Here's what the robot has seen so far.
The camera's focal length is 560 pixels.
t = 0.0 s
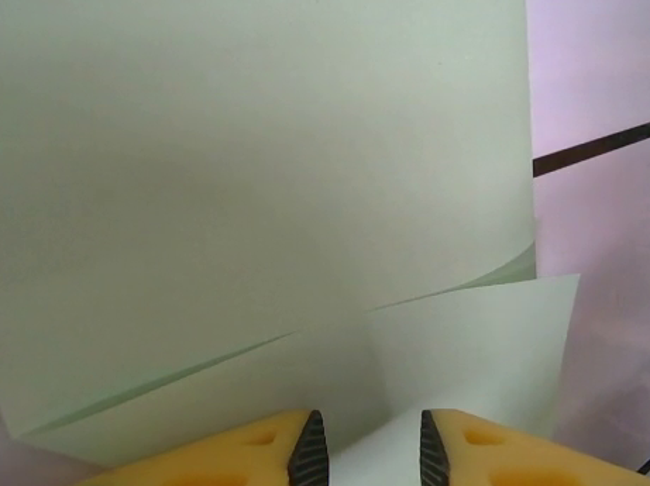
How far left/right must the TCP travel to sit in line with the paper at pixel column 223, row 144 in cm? That's 2.1 cm left.
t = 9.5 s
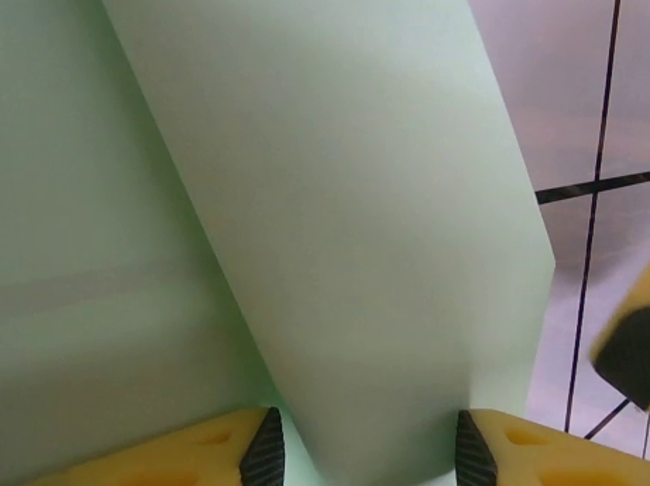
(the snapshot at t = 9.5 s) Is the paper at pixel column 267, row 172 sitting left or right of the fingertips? Left, I think.
